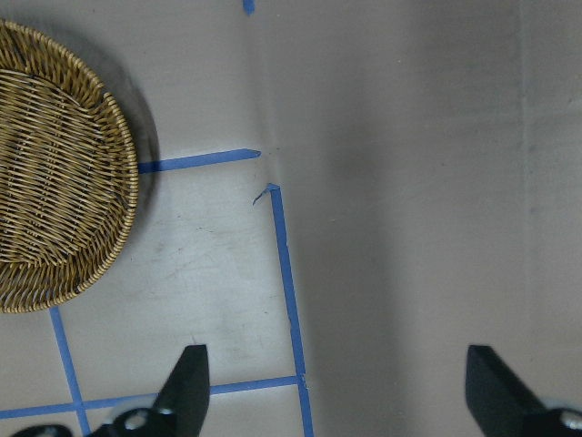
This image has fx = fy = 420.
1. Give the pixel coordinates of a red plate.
There isn't a red plate in this view.
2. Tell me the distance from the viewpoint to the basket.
39 cm
